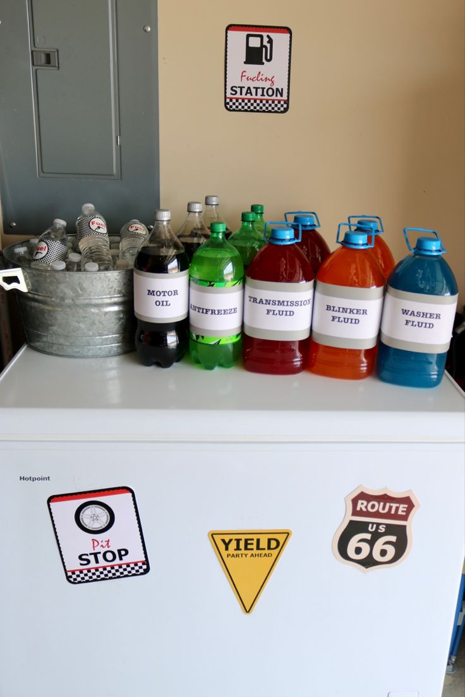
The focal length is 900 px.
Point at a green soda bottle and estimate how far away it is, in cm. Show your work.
Location: (215, 302)
Edges: (213, 369), (218, 222)
Size in the image = sqrt((218 - 213)^2 + (369 - 222)^2) = 147 px
Real size: about 29.8 cm
Distance = focal length * real size / size in the image = 900 * 29.8 / 147 = 182.4 cm
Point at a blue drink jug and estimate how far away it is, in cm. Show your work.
Location: (417, 315)
Edges: (409, 386), (430, 230)
Size in the image = sqrt((430 - 409)^2 + (386 - 230)^2) = 157 px
Real size: about 31.2 cm
Distance = focal length * real size / size in the image = 900 * 31.2 / 157 = 178.9 cm
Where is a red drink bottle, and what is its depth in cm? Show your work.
Location: (346, 309)
Edges: (339, 376), (355, 226)
Size in the image = sqrt((355 - 339)^2 + (376 - 226)^2) = 151 px
Real size: about 30.5 cm
Distance = focal length * real size / size in the image = 900 * 30.5 / 151 = 181.8 cm
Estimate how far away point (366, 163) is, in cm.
218.7
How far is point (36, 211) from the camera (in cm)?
217.6
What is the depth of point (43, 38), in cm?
204.9
